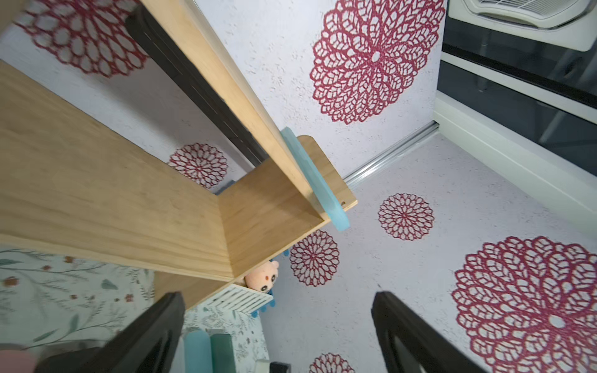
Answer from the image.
Tell me if pixel (x=252, y=16) is farther away than pixel (x=123, y=223). Yes or no? Yes.
Would you say pixel (x=119, y=254) sits under 40 centimeters away from the camera? Yes or no? Yes.
What's the distance from my viewpoint to pixel (x=501, y=225)? ~63.1 centimeters.
